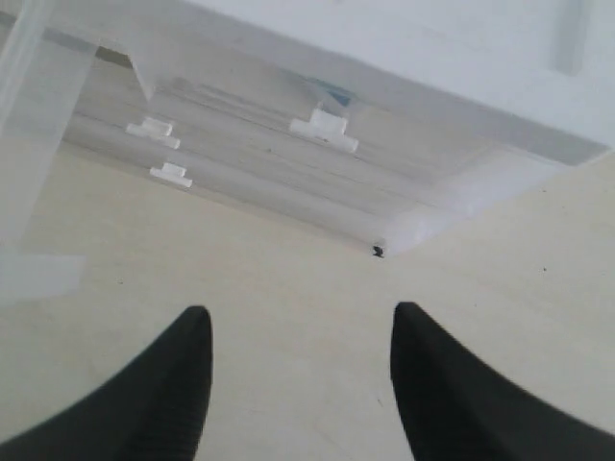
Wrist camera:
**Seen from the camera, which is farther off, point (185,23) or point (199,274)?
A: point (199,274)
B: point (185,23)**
A

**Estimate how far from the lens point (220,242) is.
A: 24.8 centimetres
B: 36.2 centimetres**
B

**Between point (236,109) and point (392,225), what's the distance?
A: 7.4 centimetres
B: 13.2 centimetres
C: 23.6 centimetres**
B

